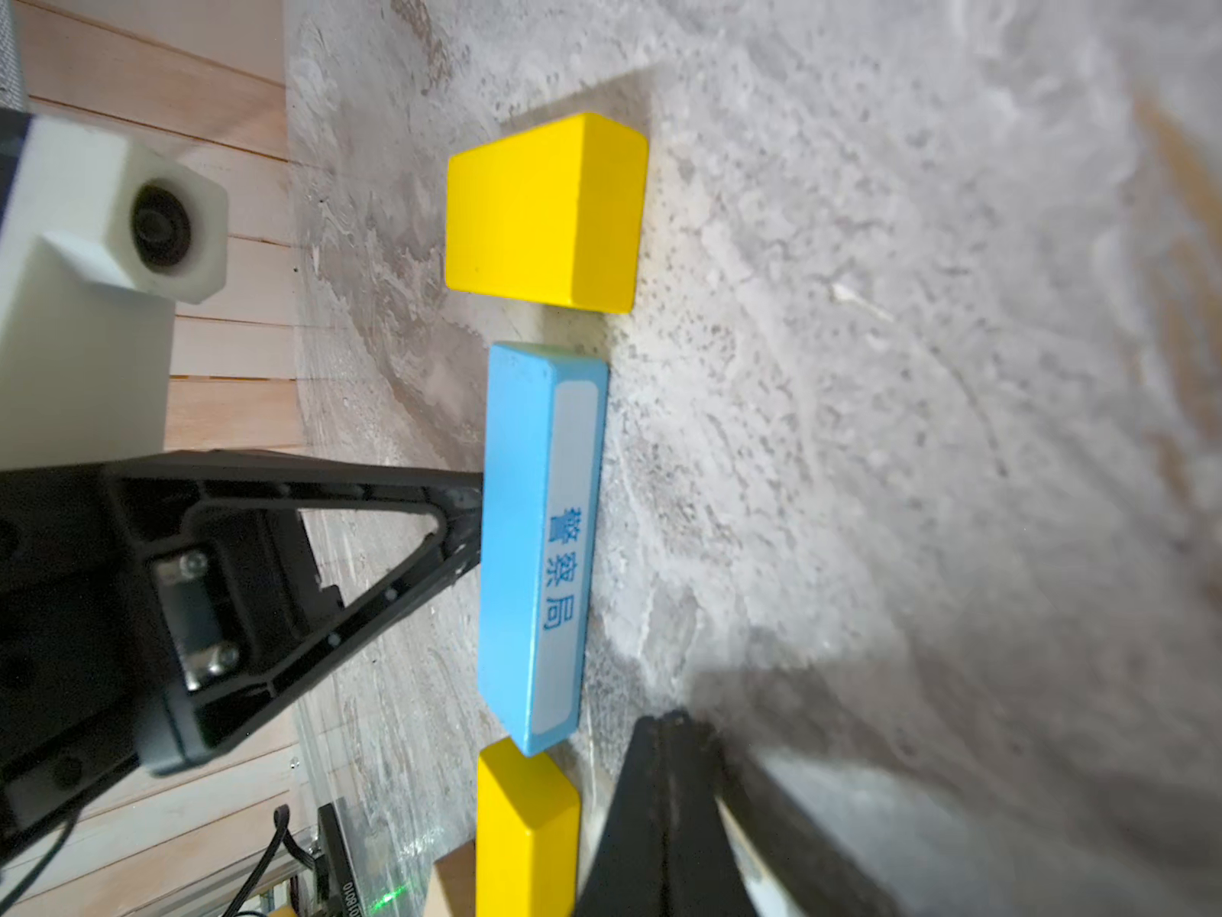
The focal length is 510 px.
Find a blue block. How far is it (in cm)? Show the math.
Location: (544, 387)
Opposite edges: (530, 755), (549, 347)
Size in pixels = √((549 − 530)² + (755 − 347)²) = 408 px
Real size ≈ 8.5 cm
Depth = focal length × real size / size in pixels = 510 × 8.5 / 408 = 10.6 cm
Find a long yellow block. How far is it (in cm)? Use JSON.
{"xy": [544, 192], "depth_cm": 9.3}
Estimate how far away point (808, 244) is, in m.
0.072
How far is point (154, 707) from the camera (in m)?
0.102
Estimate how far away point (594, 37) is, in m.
0.103
